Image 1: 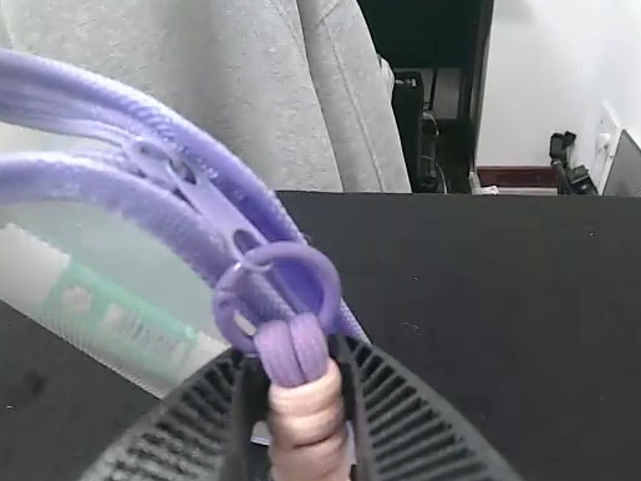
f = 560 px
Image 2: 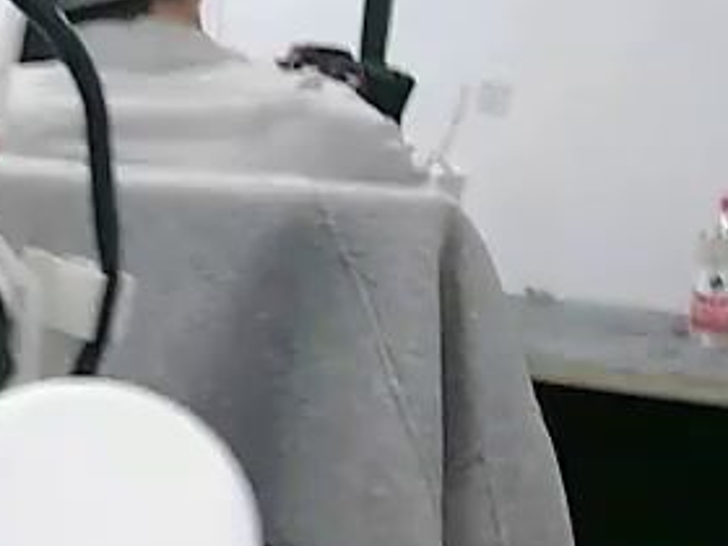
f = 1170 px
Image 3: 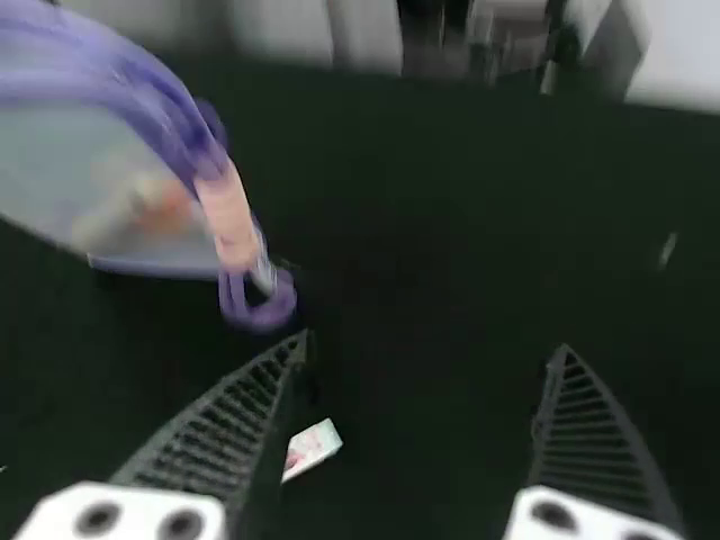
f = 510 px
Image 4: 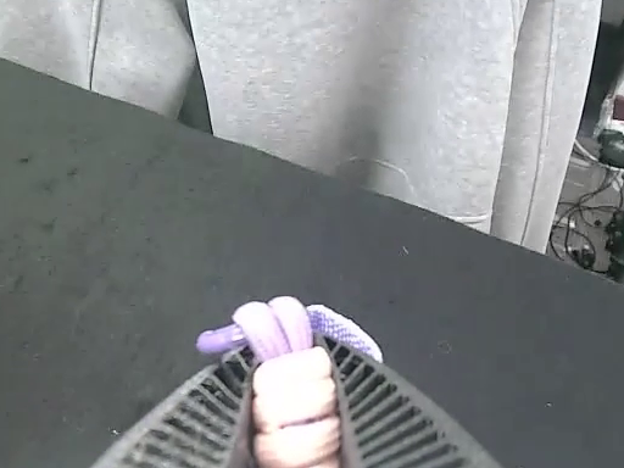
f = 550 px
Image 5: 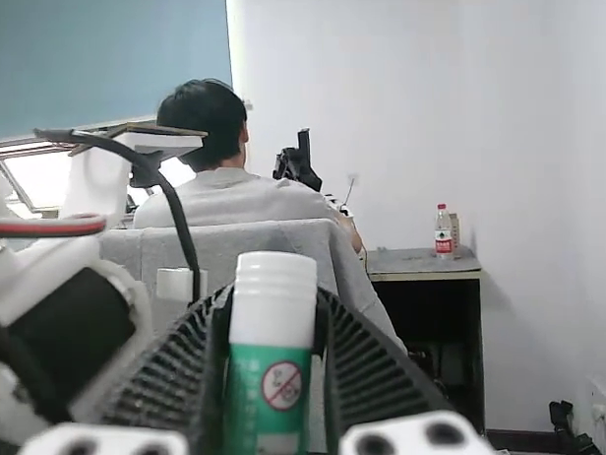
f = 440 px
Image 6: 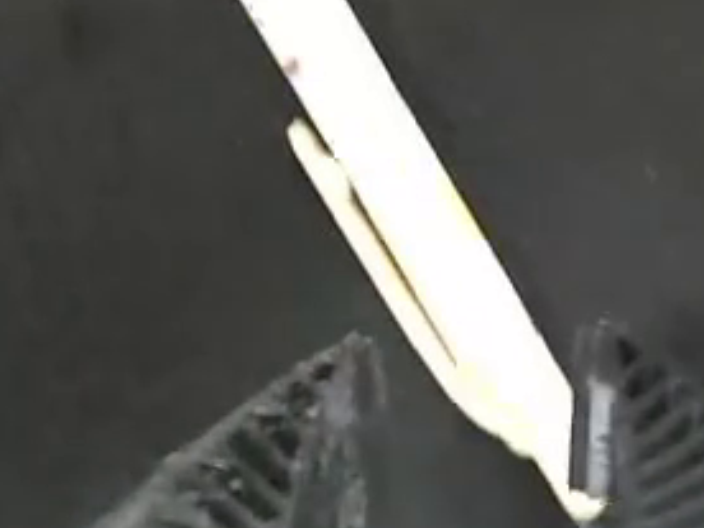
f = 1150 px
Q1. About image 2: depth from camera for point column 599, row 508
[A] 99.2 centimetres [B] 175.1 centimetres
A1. B

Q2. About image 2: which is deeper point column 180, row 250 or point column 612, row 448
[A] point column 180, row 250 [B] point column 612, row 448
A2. B

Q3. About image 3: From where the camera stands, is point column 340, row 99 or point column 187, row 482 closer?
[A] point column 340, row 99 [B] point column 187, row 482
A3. B

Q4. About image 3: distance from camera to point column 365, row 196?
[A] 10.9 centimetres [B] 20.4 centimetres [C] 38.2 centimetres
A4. C

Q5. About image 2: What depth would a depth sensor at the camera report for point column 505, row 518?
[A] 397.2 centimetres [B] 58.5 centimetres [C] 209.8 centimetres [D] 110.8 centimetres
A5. B

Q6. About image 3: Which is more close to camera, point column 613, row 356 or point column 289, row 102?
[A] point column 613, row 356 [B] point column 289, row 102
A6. A

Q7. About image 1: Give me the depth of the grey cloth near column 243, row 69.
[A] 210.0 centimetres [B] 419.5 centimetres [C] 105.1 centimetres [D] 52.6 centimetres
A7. D

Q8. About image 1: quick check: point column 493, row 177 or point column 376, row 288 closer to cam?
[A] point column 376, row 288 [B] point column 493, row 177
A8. A

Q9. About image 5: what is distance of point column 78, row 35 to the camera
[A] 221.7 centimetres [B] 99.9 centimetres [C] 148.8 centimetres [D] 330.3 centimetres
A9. A

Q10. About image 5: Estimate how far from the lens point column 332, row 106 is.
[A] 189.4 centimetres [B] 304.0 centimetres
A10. A

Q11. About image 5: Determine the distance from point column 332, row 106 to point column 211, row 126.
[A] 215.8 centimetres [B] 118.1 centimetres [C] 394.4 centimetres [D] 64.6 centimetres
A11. B

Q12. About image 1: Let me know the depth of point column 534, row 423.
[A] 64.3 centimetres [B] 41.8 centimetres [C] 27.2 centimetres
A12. C

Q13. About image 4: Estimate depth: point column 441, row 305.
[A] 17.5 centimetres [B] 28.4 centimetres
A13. B

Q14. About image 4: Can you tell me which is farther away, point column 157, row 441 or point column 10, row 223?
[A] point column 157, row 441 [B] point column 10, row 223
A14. B

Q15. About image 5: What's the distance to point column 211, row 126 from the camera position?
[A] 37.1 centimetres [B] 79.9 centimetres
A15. B

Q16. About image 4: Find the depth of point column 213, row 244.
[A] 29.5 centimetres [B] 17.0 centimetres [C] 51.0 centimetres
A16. A

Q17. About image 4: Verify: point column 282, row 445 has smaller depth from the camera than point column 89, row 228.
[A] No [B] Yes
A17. B

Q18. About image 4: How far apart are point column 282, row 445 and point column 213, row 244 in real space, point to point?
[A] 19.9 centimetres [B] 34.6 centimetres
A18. A

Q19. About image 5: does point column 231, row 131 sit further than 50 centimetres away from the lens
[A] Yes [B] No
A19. A

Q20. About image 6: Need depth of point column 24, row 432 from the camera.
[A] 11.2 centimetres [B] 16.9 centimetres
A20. B

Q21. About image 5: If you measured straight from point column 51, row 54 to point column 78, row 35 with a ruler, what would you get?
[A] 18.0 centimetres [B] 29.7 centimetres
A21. A

